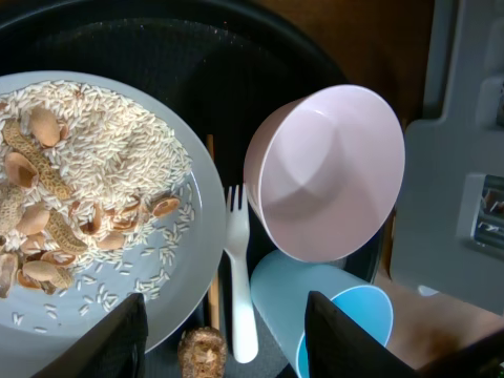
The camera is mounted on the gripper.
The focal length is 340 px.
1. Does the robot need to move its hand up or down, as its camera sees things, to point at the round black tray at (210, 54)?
up
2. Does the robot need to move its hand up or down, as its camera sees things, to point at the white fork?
down
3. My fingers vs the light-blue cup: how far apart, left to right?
1.6 inches right
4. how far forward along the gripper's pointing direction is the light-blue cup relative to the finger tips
4.6 inches
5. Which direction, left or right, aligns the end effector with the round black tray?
left
